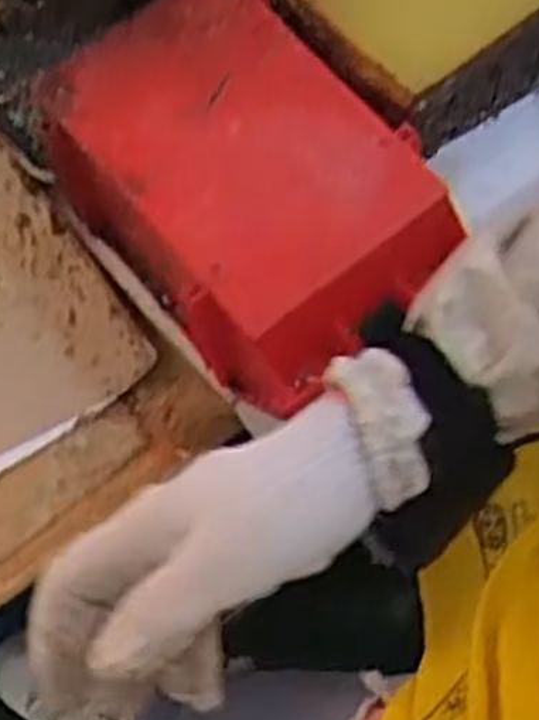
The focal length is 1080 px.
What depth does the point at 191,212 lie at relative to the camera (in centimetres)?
59.1

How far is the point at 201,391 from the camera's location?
0.686 metres

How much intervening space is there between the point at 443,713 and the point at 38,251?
1.317 feet

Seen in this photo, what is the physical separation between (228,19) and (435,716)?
428mm

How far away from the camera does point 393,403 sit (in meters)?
0.408

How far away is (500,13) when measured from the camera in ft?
2.572

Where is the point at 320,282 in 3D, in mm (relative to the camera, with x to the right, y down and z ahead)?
(27, -39, 573)

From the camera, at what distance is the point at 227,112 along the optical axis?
61.8 centimetres

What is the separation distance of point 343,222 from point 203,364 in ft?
0.481

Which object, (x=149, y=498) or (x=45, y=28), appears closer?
(x=149, y=498)

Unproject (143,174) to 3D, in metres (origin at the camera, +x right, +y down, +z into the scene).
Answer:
(-0.067, -0.098, 0.605)

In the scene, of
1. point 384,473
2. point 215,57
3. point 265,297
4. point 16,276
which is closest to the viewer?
point 384,473

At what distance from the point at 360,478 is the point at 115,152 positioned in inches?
11.40

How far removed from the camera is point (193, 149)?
61.2 cm

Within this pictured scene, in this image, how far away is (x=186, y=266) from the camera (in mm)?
590

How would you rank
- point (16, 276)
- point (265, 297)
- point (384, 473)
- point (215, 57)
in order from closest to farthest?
point (384, 473), point (265, 297), point (215, 57), point (16, 276)

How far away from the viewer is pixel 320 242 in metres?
0.579

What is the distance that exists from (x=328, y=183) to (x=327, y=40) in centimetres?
13.5

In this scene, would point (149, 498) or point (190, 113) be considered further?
point (190, 113)

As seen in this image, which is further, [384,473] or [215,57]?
[215,57]

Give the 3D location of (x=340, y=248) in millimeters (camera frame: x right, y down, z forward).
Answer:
(37, -57, 573)

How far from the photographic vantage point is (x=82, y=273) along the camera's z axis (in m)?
0.725

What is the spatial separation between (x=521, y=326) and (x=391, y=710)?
0.357 m
